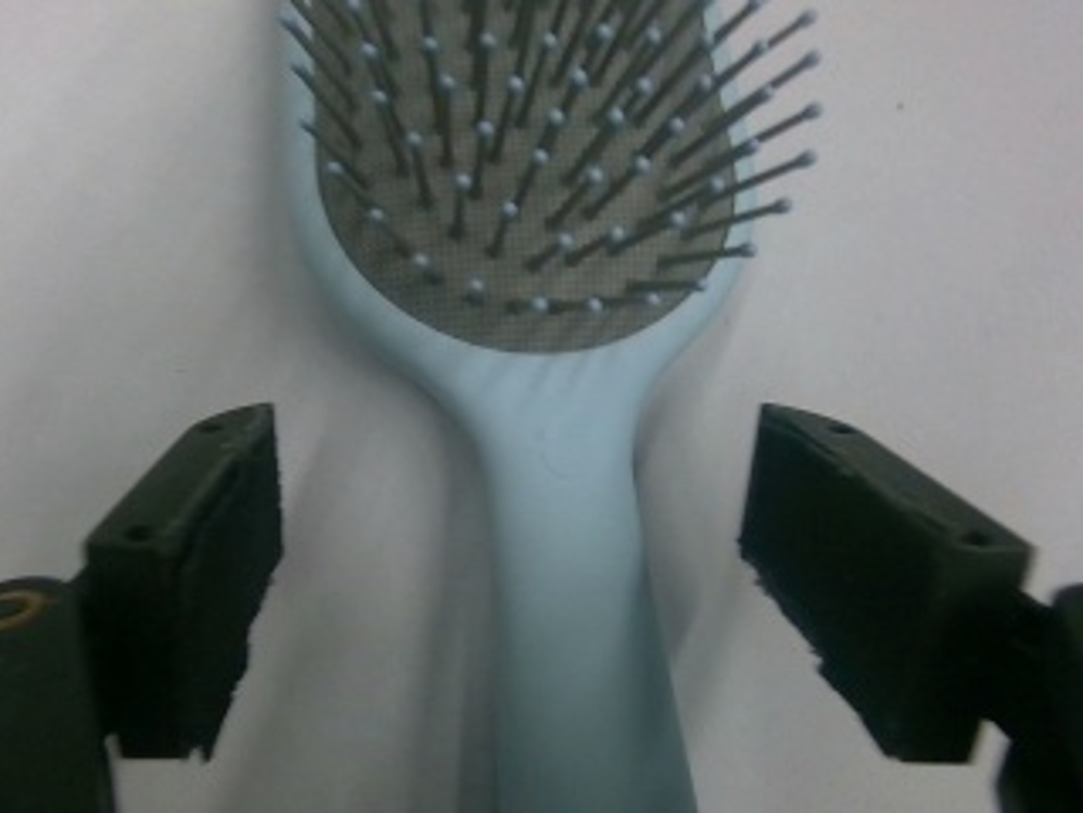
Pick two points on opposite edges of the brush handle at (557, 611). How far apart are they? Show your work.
True span ~ 2.0 cm
Endpoints: (499, 616), (651, 604)
Apparent span = sqrt((651 - 499)**2 + (616 - 604)**2) = 152 px
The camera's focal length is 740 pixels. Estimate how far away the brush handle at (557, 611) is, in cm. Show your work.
Distance from the camera = focal length * true span / apparent span = 740 * 2.0 / 152 = 9.7 cm
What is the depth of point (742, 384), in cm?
12.3
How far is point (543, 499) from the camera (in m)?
0.100
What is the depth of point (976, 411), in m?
0.125
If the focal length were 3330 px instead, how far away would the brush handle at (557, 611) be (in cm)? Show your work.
Distance from the camera = focal length * true span / apparent span = 3330 * 2.0 / 152 = 43.8 cm
